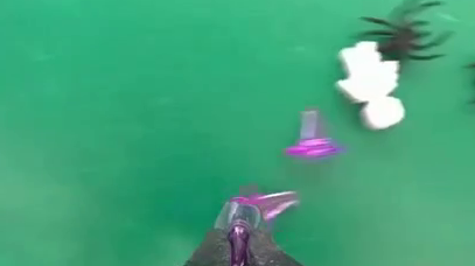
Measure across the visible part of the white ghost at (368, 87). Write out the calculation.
Actual size ≈ 3.7 cm
Opposite edges: (363, 42), (374, 128)
Size in pixels = √((374 - 363)² + (128 - 42)²) = 87 px
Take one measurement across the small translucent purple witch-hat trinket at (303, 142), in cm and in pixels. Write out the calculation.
Actual size ≈ 1.8 cm
Opposite edges: (288, 153), (323, 130)
Size in pixels = √((323 - 288)² + (153 - 130)²) = 42 px
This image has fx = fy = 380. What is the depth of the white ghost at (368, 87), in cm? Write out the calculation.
Depth = focal length × actual size / size in pixels = 380 × 3.7 / 87 = 16.2 cm
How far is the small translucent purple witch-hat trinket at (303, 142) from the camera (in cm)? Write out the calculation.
Depth = focal length × actual size / size in pixels = 380 × 1.8 / 42 = 16.3 cm
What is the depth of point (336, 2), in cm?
16.0
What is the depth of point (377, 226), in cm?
16.2
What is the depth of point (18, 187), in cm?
16.8
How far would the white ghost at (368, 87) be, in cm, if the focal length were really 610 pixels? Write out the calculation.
Depth = focal length × actual size / size in pixels = 610 × 3.7 / 87 = 25.9 cm
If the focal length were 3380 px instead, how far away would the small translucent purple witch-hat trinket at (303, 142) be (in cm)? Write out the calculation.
Depth = focal length × actual size / size in pixels = 3380 × 1.8 / 42 = 144.9 cm
